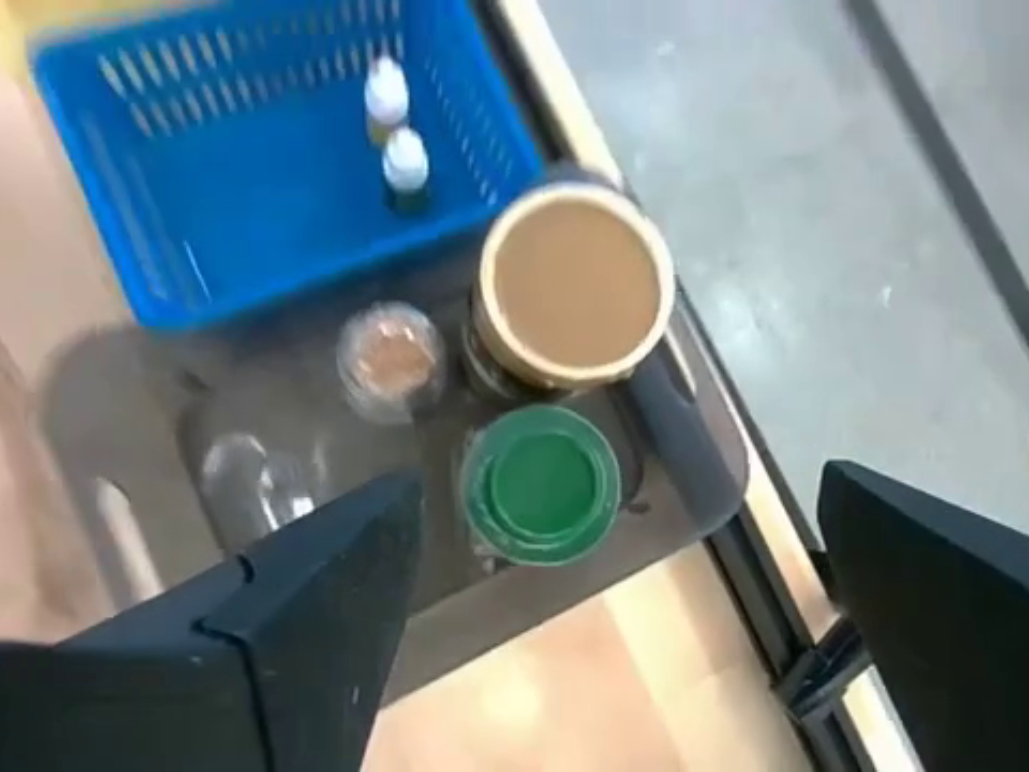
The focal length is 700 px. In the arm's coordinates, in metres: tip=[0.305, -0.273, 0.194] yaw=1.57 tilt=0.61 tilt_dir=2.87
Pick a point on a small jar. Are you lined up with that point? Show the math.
Small jar: pixel (408, 157)
Where the gripper would land, going straight down: (552, 519)
Error right in the image ≈ -0.050 m
Error up in the image ≈ 0.142 m
Image right, in the arm's axes = (cos(yaw), sin(yaw)) = (cos(1.57), sin(1.57)) = (0.001, 1.000)
Image up, in the arm's axes = (-sin(yaw), cos(yaw)) = (-1.000, 0.001)
Move = error right × image right + error up × image up = -0.050 × (0.001, 1.000) + 0.142 × (-1.000, 0.001) = (-0.142, -0.050) m
Target = tip + move = (0.305, -0.273) + (-0.142, -0.050) = (0.163, -0.323) m
Length of the move = √((-0.142)² + (-0.050)²) = 0.151 m
Lined up (within 0.02 m)? 0.151 ≥ 0.02, so no
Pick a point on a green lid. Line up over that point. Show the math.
Green lid: pixel (541, 468)
Where the gripper would land, going straight down: (552, 519)
Error right in the image ≈ -0.003 m
Error up in the image ≈ 0.014 m
Image right, in the arm's axes = (cos(yaw), sin(yaw)) = (cos(1.57), sin(1.57)) = (0.001, 1.000)
Image up, in the arm's axes = (-sin(yaw), cos(yaw)) = (-1.000, 0.001)
Move = error right × image right + error up × image up = -0.003 × (0.001, 1.000) + 0.014 × (-1.000, 0.001) = (-0.014, -0.003) m
Target = tip + move = (0.305, -0.273) + (-0.014, -0.003) = (0.291, -0.276) m
Length of the move = √((-0.014)² + (-0.003)²) = 0.014 m
Lined up before moving (within 0.02 m)? 0.014 < 0.02, so yes
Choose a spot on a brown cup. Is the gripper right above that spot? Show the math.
Brown cup: pixel (573, 277)
Where the gripper would land, going straight down: (552, 519)
Error right in the image ≈ 0.005 m
Error up in the image ≈ 0.070 m
Image right, in the arm's axes = (cos(yaw), sin(yaw)) = (cos(1.57), sin(1.57)) = (0.001, 1.000)
Image up, in the arm's axes = (-sin(yaw), cos(yaw)) = (-1.000, 0.001)
Move = error right × image right + error up × image up = 0.005 × (0.001, 1.000) + 0.070 × (-1.000, 0.001) = (-0.070, 0.005) m
Target = tip + move = (0.305, -0.273) + (-0.070, 0.005) = (0.235, -0.268) m
Length of the move = √((-0.070)² + 0.005²) = 0.070 m
Lined up (within 0.02 m)? 0.070 ≥ 0.02, so no
